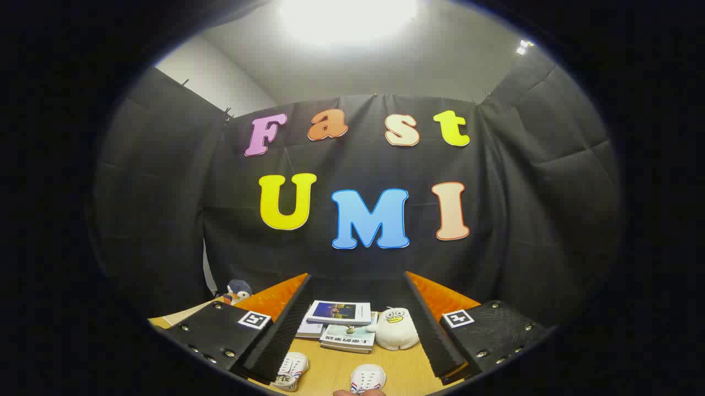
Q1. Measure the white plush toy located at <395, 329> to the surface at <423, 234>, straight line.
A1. The distance is about 507 millimetres.

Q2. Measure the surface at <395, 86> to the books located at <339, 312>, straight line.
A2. The distance is about 2735 millimetres.

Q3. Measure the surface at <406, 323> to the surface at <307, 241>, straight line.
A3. The distance is about 631 millimetres.

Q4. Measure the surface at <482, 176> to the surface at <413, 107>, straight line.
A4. The distance is about 644 millimetres.

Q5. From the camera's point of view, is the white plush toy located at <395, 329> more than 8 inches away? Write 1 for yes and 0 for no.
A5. 1

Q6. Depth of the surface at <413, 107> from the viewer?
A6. Estimated at 958 millimetres.

